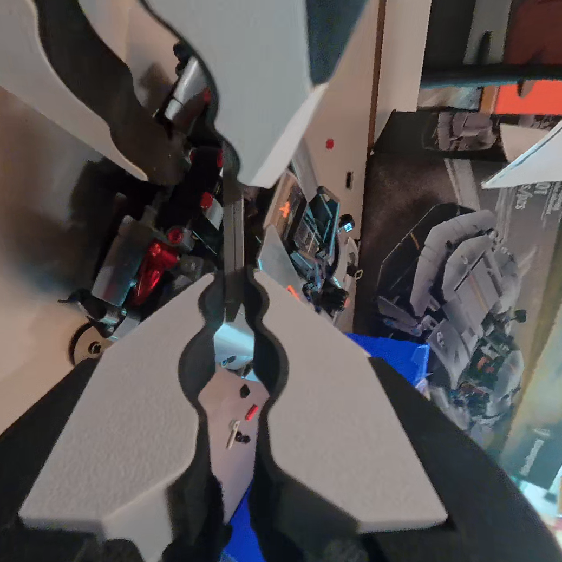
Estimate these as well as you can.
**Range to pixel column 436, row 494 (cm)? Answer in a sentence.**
In this image, the depth of pixel column 436, row 494 is roughly 6.8 cm.

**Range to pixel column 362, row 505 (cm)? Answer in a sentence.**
In this image, the depth of pixel column 362, row 505 is roughly 6.5 cm.

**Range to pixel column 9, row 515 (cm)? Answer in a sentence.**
In this image, the depth of pixel column 9, row 515 is roughly 5.7 cm.

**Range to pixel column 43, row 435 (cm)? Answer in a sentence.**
In this image, the depth of pixel column 43, row 435 is roughly 7.0 cm.

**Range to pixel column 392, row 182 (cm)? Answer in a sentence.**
In this image, the depth of pixel column 392, row 182 is roughly 48.3 cm.

